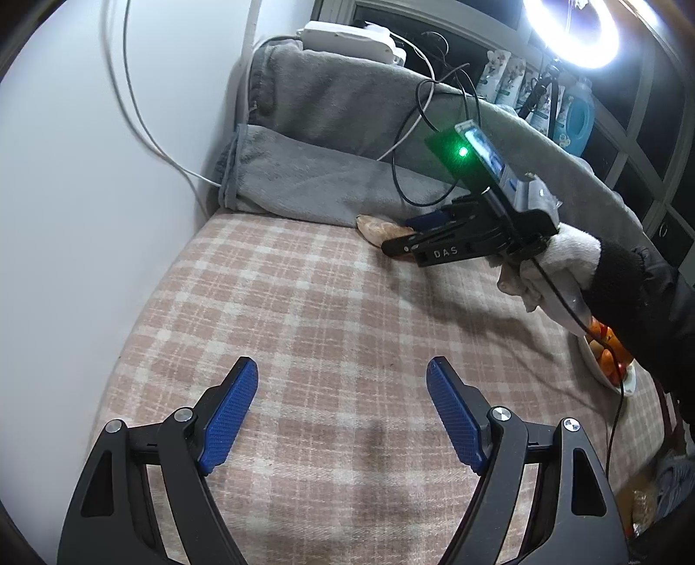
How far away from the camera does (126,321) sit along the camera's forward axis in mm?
160

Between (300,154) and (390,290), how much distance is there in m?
0.19

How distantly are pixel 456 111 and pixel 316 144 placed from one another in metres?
0.19

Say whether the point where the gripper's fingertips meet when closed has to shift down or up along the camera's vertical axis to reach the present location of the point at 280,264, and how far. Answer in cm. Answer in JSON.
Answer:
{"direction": "up", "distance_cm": 5.8}

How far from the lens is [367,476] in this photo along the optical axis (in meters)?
0.14

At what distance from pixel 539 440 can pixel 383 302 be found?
19.1 cm

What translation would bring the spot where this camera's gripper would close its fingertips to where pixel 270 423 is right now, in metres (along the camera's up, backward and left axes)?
(-0.050, -0.018, 0.045)

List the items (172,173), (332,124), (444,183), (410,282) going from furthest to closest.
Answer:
(444,183)
(332,124)
(410,282)
(172,173)

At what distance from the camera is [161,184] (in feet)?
0.61

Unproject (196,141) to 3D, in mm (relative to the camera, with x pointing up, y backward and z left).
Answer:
(154, -218, 152)

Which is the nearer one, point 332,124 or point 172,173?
point 172,173

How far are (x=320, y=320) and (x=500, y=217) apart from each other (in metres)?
0.16

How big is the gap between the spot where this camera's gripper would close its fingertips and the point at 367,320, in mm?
97

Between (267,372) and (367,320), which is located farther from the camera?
(367,320)

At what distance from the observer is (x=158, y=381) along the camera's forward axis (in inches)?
5.75

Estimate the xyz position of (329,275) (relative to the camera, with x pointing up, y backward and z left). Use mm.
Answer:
(12, -252, 12)

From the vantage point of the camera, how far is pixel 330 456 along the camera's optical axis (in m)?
0.14

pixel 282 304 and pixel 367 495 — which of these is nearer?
pixel 367 495

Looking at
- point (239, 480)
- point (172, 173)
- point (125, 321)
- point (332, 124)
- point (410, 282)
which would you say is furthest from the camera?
point (332, 124)

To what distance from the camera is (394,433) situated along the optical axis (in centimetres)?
15.9

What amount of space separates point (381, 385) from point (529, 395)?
15.5 cm

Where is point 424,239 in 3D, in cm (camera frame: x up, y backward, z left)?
(4.4, -22.9, -7.4)

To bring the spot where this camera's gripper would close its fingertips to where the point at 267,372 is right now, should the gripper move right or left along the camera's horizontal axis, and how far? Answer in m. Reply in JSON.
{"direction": "left", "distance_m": 0.051}

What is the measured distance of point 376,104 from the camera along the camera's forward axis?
267 millimetres

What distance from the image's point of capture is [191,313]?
0.629 feet

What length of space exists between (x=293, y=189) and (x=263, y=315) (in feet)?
0.53

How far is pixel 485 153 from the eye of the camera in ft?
0.55
